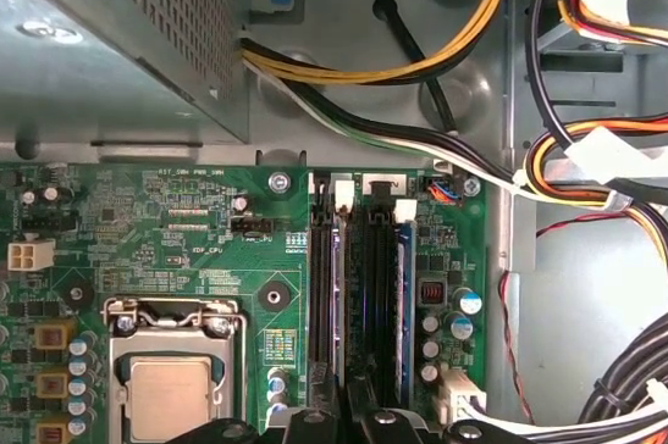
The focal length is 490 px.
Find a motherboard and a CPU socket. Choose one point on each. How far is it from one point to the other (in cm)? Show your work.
Motherboard: pixel (111, 307), depth ≈ 18.0 cm
CPU socket: pixel (177, 375), depth ≈ 17.8 cm
Difference in the image plane ≈ 3.5 cm
Depth difference = 18.0 - 17.8 = 0.2 cm
Straight-line distance = √(difference in the image plane² + depth difference²) = √(3.5² + 0.2²) = 3.5 cm
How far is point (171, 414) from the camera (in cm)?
17.8
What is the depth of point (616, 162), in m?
0.113
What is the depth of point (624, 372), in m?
0.139
